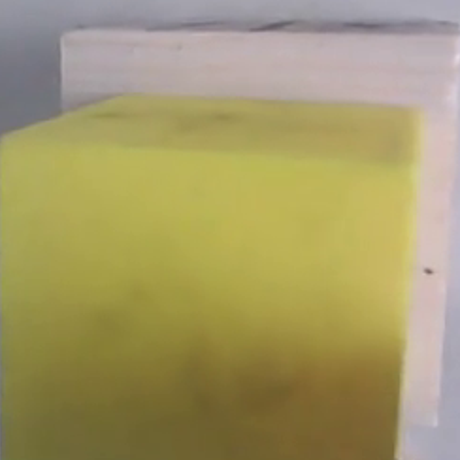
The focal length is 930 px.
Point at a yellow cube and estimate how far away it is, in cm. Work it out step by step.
Position in the image: (208, 255)
Endpoints: (1, 315), (405, 341)
Span in pixels = sqrt((405 - 1)^2 + (341 - 315)^2) = 405 px
Real span ≈ 5.7 cm
Distance = focal length * real span / span in pixels = 930 * 5.7 / 405 = 13.1 cm
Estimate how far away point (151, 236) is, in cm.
12.7
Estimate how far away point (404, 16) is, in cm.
25.2
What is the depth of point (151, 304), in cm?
12.9
